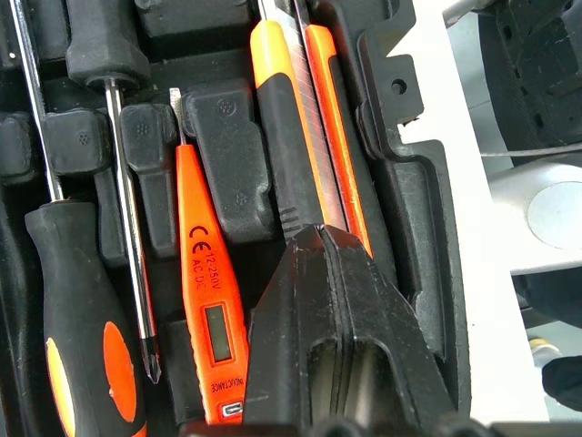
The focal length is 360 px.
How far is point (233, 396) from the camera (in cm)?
10.7
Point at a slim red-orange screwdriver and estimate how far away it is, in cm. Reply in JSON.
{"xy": [207, 301], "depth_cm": 10.9}
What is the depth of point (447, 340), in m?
0.106
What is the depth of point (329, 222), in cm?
11.0
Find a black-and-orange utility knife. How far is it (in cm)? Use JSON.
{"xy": [305, 137], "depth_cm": 11.0}
